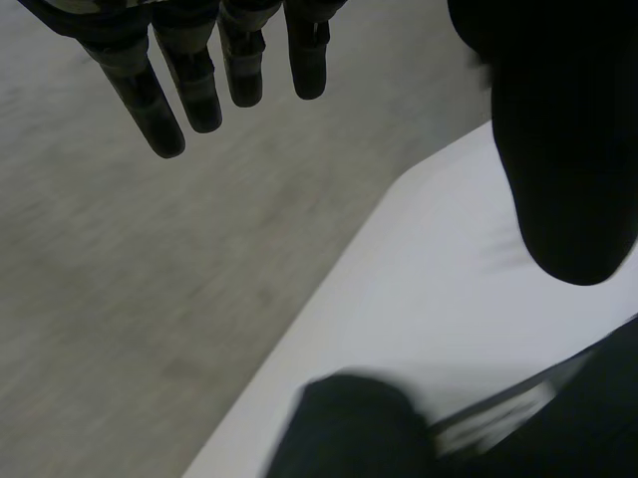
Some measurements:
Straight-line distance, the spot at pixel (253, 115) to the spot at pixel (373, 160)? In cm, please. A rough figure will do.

29

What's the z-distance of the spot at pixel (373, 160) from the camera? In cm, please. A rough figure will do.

90

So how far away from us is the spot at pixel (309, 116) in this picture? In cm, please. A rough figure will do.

85

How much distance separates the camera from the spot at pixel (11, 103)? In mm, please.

586

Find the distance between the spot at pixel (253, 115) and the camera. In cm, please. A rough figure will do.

78

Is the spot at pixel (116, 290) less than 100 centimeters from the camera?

Yes.

